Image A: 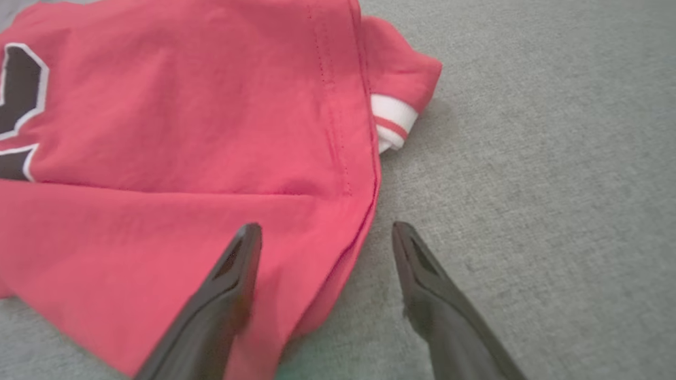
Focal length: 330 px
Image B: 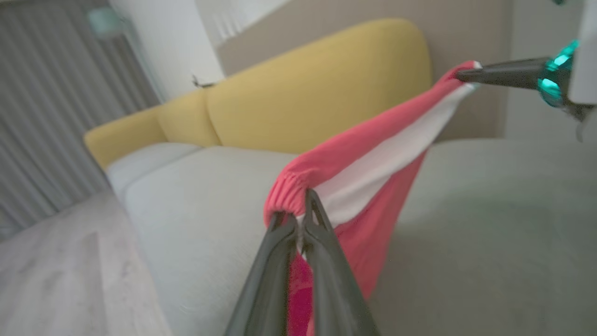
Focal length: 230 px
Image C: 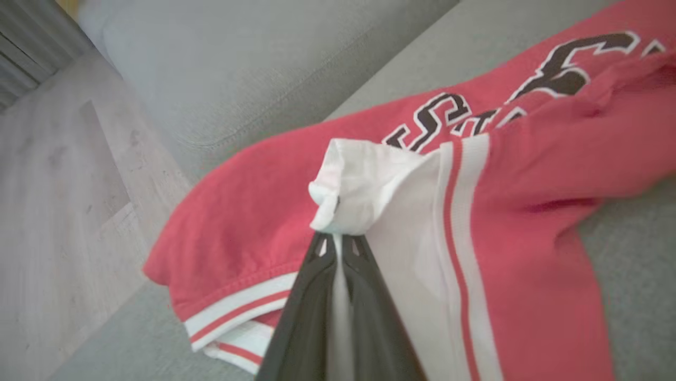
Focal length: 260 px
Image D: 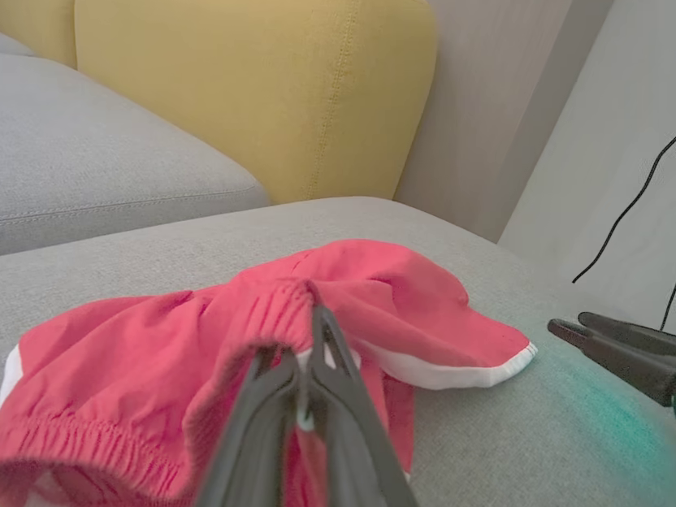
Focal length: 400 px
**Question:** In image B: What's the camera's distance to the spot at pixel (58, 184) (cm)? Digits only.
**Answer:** 239.1

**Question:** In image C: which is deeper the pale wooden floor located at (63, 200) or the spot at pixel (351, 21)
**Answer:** pale wooden floor located at (63, 200)

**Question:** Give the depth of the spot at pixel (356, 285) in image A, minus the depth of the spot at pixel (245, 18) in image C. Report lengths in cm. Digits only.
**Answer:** -31.1

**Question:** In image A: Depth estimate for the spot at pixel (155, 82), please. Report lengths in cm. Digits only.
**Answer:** 13.5

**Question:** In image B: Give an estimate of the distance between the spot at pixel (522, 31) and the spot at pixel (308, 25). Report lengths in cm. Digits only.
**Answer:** 76.8

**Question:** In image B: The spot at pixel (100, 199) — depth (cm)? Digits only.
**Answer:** 230.3

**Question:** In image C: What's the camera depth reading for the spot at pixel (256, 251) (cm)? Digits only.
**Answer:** 13.3

